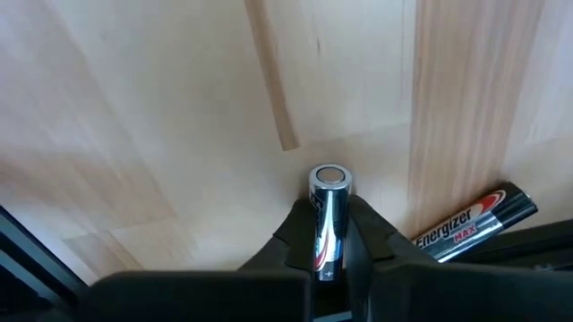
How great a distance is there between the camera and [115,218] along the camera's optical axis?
0.109 metres

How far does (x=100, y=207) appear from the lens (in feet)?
0.346

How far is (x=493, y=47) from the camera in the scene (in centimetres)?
8.5

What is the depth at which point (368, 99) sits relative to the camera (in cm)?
9.1

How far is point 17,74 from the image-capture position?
78 mm

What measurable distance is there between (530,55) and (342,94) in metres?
0.058

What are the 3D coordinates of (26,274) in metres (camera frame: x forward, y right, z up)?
(0.116, -0.107, -0.045)

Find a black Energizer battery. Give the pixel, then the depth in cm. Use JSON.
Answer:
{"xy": [474, 223], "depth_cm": 11.3}

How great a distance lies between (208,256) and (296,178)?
5.5 centimetres

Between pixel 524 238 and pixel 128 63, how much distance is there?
16.8cm

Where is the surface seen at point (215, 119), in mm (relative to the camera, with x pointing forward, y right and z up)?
(90, -24, 13)

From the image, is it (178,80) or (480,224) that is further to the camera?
(480,224)

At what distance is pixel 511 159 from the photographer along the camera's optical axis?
109mm

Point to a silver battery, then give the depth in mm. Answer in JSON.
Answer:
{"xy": [329, 193], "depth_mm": 92}

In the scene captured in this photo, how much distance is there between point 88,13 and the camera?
72 mm

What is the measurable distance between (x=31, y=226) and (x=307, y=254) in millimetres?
110

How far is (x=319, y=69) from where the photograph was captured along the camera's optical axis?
0.084 meters

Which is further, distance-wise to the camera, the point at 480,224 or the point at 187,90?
the point at 480,224

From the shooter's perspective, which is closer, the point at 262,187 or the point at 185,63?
the point at 185,63
